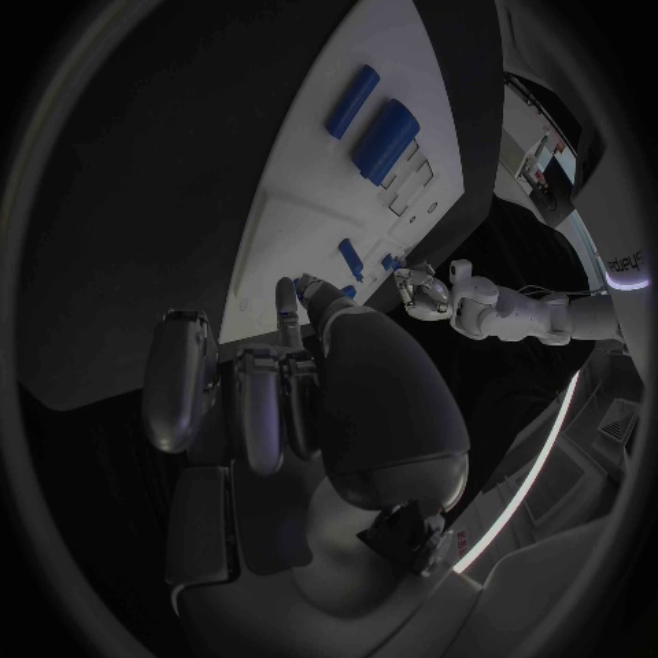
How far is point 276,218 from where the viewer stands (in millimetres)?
145

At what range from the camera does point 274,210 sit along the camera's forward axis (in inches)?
5.45

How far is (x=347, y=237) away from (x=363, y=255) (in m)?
0.093

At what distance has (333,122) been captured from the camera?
0.343ft

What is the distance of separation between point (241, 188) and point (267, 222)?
0.110 feet

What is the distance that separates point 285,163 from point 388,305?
66.0 cm

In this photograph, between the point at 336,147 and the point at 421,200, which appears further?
the point at 421,200

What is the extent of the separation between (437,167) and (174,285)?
355mm

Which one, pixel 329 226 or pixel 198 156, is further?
pixel 329 226

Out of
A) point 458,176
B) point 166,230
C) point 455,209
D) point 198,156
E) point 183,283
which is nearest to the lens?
point 198,156

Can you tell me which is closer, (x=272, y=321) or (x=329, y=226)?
(x=329, y=226)

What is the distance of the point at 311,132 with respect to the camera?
11.2 centimetres

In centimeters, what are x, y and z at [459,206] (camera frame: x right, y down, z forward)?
(32.8, -23.8, 33.8)

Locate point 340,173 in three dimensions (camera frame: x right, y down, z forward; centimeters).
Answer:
(1.5, -12.0, 15.3)

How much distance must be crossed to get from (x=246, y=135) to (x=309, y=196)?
7.5 centimetres

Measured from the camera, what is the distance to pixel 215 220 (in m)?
0.134

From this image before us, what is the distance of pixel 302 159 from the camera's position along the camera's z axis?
12.7cm

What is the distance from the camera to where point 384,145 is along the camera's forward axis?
0.121 meters

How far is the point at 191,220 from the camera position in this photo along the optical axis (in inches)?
4.72

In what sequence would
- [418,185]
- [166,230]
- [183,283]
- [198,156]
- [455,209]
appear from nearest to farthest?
[198,156]
[166,230]
[183,283]
[418,185]
[455,209]

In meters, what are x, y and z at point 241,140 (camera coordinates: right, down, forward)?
(-0.060, -0.110, 0.099)

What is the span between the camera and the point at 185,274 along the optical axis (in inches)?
6.00

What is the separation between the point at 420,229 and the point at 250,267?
32.4cm
